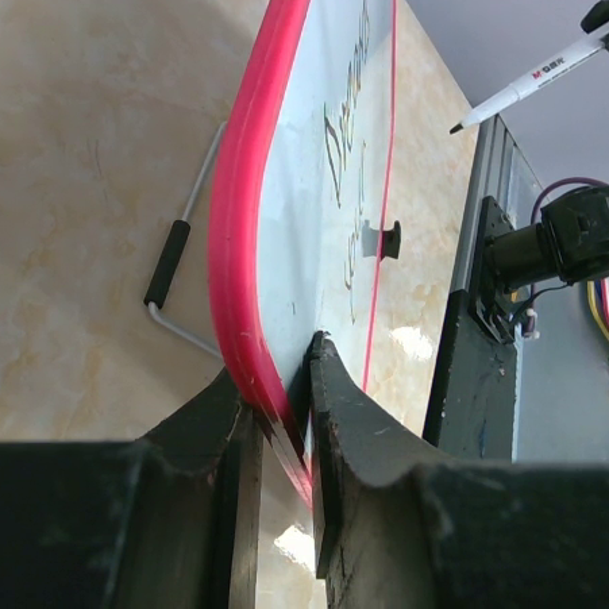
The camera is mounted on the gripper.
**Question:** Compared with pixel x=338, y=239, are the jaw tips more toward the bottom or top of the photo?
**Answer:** The jaw tips are closer to the bottom edge than pixel x=338, y=239.

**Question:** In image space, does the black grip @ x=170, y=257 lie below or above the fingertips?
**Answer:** In the picture, the black grip @ x=170, y=257 is above the fingertips.

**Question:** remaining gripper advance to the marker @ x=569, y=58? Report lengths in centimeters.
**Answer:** Looks like 16.3 centimeters.

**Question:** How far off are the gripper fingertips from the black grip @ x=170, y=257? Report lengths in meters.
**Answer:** Distance is 0.145 meters.

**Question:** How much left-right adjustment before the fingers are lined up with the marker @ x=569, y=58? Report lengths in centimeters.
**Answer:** It's 13.5 centimeters right.

